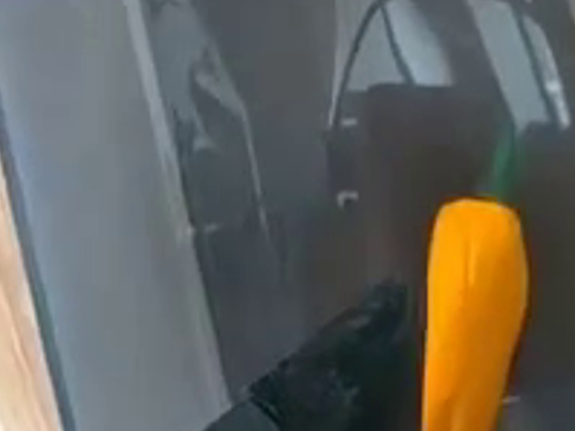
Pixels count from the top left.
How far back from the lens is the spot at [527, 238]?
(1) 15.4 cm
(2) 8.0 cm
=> (1) 15.4 cm
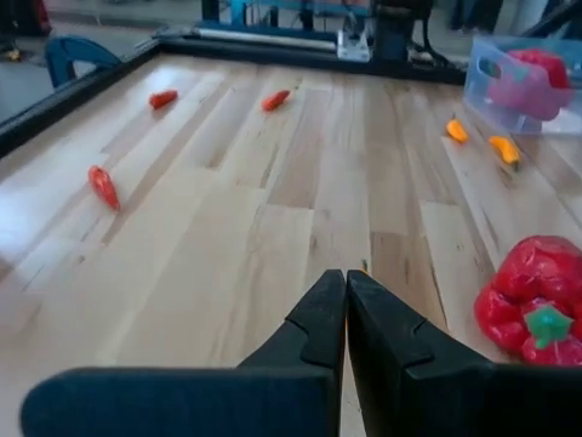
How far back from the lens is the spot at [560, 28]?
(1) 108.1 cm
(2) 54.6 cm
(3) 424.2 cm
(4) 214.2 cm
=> (2) 54.6 cm
